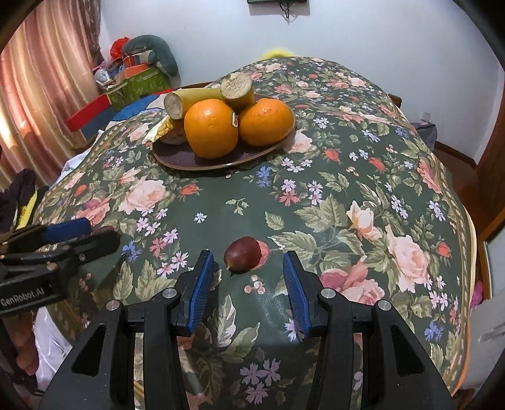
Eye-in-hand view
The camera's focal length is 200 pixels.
Suppose a gap were cut just big enough for the small orange at pixel 211,128 to drop through. Could the dark reddish fruit at pixel 242,255 be dropped through it?

Yes.

The dark reddish fruit at pixel 242,255 is bigger than the small orange at pixel 211,128 in real life: true or false?

False.

